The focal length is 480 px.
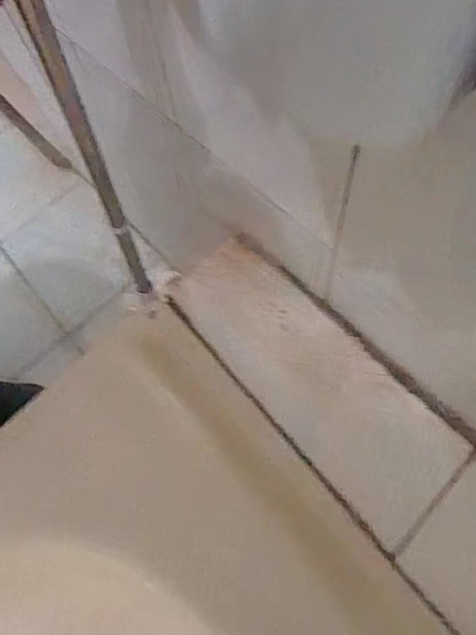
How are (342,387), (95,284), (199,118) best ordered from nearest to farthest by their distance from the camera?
(199,118), (342,387), (95,284)

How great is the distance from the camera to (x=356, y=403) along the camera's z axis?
0.457 meters

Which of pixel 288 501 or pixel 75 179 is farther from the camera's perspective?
pixel 75 179

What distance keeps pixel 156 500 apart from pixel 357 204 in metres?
0.293

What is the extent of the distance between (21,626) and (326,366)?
0.301 m

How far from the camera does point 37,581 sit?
0.400 metres

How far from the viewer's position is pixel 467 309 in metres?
0.310

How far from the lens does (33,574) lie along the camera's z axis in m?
0.402

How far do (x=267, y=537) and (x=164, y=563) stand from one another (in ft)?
0.268

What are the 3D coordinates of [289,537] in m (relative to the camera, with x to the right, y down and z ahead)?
(0.041, 0.166, 0.419)

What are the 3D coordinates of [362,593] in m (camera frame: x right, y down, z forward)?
(0.092, 0.196, 0.403)

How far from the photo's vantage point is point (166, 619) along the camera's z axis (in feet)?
1.290

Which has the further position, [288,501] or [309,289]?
[309,289]

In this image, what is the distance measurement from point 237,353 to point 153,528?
158 millimetres

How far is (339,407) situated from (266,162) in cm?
22.9

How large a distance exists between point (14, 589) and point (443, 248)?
1.270 feet

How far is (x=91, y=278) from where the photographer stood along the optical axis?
1091mm

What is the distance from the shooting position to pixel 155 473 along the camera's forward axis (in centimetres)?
44.2

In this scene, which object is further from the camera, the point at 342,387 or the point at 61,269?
the point at 61,269

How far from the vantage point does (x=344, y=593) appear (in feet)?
1.320

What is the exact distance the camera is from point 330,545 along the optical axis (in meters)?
0.417

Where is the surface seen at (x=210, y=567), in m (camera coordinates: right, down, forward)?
(-0.021, 0.184, 0.413)

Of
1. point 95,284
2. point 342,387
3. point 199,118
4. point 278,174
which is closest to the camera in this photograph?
point 278,174
